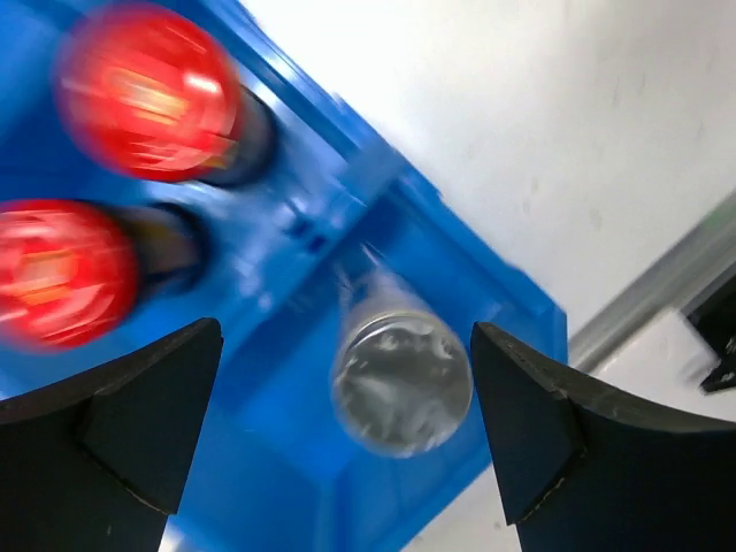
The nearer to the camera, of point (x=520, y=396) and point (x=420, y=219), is point (x=520, y=396).
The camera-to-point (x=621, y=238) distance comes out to 333 millimetres.
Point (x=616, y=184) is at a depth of 326 millimetres.
